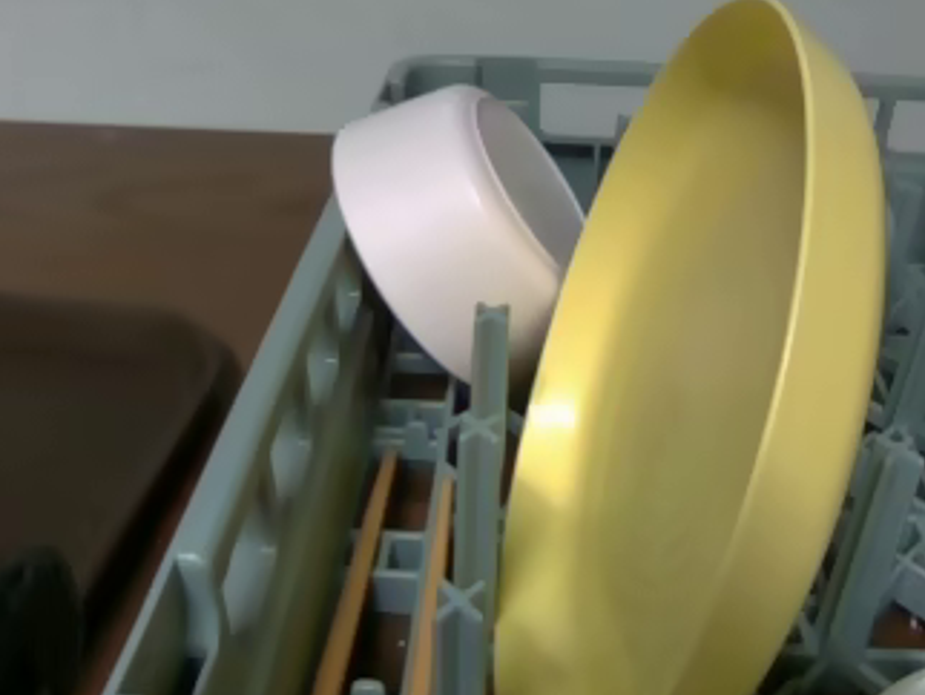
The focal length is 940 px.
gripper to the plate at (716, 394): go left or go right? My answer: right.
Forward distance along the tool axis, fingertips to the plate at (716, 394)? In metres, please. Roughly 0.137 m.
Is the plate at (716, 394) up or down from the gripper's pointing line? The gripper should go down.
